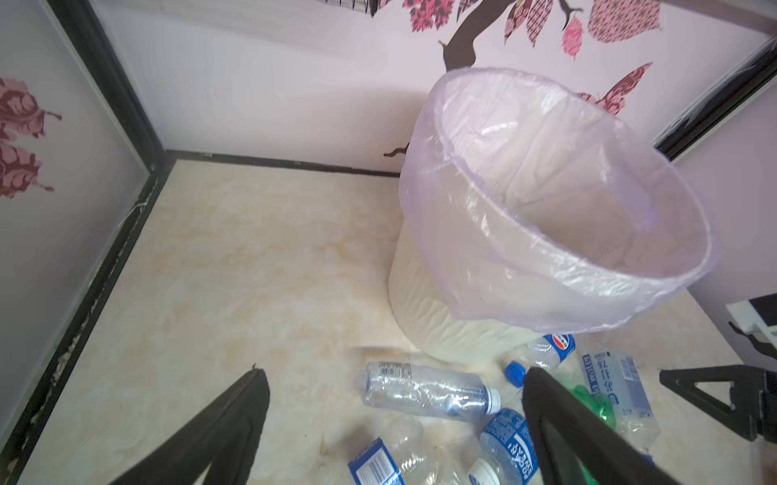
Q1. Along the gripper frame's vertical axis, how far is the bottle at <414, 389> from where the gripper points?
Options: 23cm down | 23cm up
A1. 23cm down

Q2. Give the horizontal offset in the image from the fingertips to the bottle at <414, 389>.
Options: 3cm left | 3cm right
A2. 3cm right

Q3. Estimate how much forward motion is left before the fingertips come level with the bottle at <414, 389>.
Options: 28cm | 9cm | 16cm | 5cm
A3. 16cm

